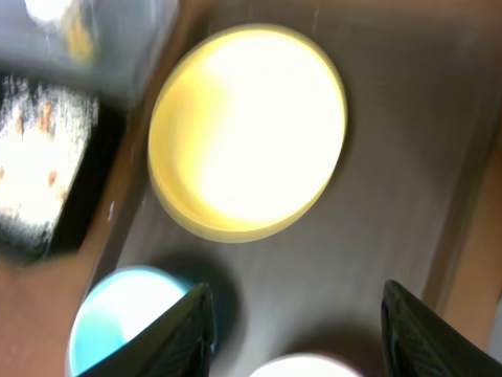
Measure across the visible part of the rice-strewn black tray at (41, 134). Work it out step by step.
Real span ≈ 19.3 cm
Opposite edges: (2, 254), (44, 83)
Span in the image = √((44 - 2)² + (254 - 83)²) = 176 px
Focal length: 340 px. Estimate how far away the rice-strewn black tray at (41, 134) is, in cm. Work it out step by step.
Depth = focal length · real span / span in the image = 340 · 19.3 / 176 = 37.3 cm
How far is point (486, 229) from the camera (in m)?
0.261
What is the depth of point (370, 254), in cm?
27.8
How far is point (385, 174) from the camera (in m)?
0.285
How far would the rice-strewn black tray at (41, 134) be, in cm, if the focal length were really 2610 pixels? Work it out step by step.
Depth = focal length · real span / span in the image = 2610 · 19.3 / 176 = 286.2 cm
